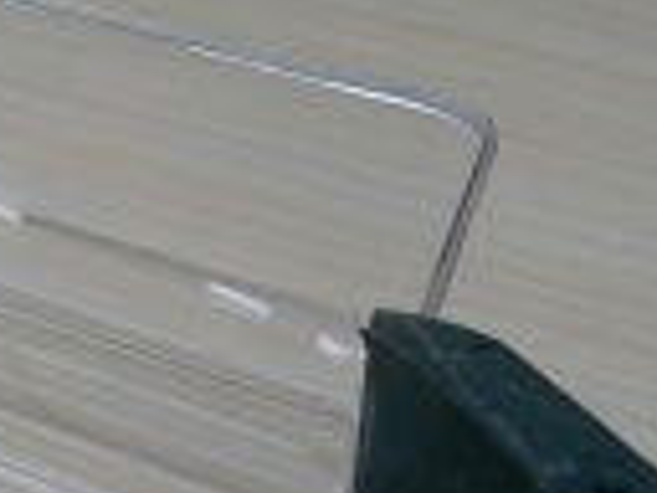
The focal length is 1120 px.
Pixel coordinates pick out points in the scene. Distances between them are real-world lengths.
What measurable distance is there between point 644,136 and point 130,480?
8.65 inches

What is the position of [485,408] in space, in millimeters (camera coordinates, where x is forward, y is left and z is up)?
(87, -11, -12)

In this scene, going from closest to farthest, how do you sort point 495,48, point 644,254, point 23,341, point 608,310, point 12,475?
point 12,475 → point 23,341 → point 608,310 → point 644,254 → point 495,48

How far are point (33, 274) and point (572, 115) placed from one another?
19.1 cm

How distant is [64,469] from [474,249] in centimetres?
13.6

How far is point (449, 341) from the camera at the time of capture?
0.324ft

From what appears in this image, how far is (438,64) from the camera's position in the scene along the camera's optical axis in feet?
1.305

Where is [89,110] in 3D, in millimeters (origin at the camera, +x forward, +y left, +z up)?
(336, 71, 42)

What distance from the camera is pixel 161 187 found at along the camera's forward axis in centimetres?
31.0

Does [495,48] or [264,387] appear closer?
[264,387]

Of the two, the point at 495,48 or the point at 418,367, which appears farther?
the point at 495,48

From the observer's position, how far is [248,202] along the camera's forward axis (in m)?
0.312

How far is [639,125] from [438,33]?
7.4 cm

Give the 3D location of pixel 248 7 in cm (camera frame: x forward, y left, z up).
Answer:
(40.8, 2.9, 8.4)

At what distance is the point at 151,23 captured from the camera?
1.268ft

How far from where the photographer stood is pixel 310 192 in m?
0.322

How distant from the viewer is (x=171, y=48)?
374 millimetres

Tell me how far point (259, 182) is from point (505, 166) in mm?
75

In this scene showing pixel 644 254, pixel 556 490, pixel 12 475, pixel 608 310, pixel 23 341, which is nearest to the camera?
pixel 556 490

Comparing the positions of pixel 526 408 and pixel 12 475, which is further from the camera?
pixel 12 475

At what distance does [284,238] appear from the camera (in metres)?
0.302

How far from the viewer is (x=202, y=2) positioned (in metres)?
0.405
